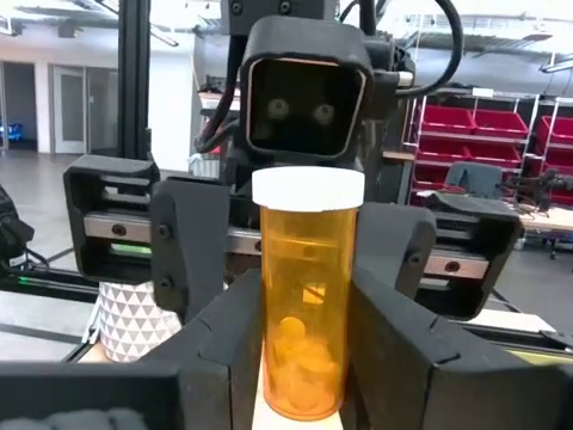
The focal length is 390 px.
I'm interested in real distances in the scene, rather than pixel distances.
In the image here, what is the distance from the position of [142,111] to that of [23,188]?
4461mm

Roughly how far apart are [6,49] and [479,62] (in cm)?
571.4

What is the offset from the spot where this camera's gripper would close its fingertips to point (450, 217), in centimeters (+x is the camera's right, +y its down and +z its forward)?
(6.1, -1.8, 4.7)

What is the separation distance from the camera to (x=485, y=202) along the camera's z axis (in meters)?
0.17

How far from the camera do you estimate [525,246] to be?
174.22 inches

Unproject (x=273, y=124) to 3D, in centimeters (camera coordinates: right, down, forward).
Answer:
(-0.6, -3.8, 16.5)

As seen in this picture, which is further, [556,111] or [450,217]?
[556,111]

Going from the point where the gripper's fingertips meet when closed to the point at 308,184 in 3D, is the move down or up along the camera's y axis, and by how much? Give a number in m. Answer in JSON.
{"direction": "up", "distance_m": 0.026}

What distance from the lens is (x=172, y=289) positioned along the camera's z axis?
0.500 ft

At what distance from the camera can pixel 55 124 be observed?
4788 mm

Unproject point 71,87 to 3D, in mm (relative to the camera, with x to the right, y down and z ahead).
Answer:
(-2744, -1619, 4736)

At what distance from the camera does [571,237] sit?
162.62 inches

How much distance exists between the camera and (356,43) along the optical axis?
151 mm

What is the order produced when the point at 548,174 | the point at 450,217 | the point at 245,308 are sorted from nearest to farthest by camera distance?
the point at 245,308 → the point at 450,217 → the point at 548,174

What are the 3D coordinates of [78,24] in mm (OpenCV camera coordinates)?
(-2577, -2354, 4600)

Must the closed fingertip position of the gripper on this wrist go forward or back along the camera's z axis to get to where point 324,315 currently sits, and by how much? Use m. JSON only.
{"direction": "back", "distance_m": 0.019}

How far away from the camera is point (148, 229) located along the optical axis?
0.16 metres

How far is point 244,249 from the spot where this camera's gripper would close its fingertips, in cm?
5.8

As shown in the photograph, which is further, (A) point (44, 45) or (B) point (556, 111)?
(A) point (44, 45)

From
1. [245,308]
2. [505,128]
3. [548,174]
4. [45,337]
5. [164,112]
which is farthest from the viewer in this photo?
[164,112]

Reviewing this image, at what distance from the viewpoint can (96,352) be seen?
49.9 centimetres

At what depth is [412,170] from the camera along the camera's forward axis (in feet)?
12.43

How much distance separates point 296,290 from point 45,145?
18.841 ft

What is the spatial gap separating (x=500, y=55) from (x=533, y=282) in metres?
2.68

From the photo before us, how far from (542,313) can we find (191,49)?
432.2cm

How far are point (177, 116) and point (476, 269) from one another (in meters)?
4.63

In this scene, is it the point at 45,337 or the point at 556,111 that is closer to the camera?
the point at 45,337
